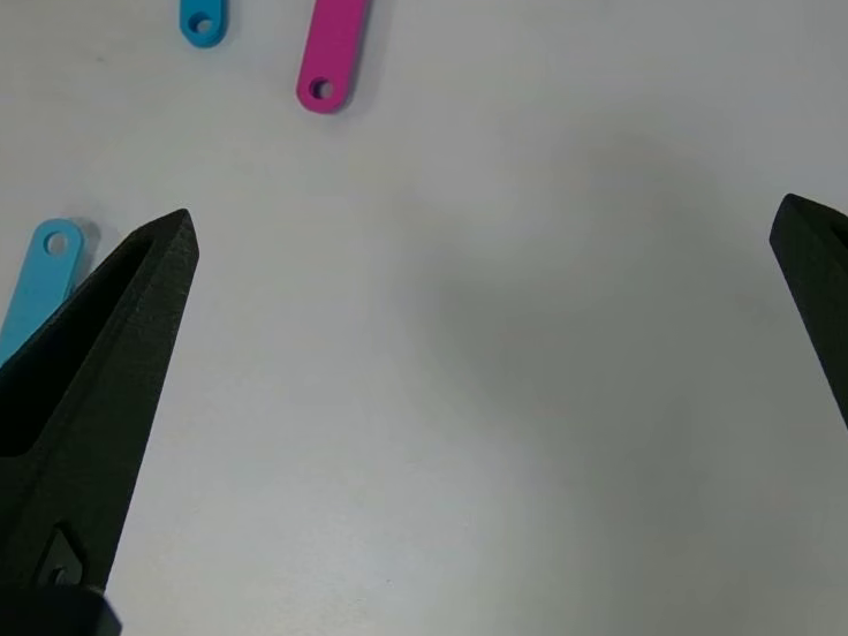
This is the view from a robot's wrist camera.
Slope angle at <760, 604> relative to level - 0°
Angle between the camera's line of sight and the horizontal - 82°
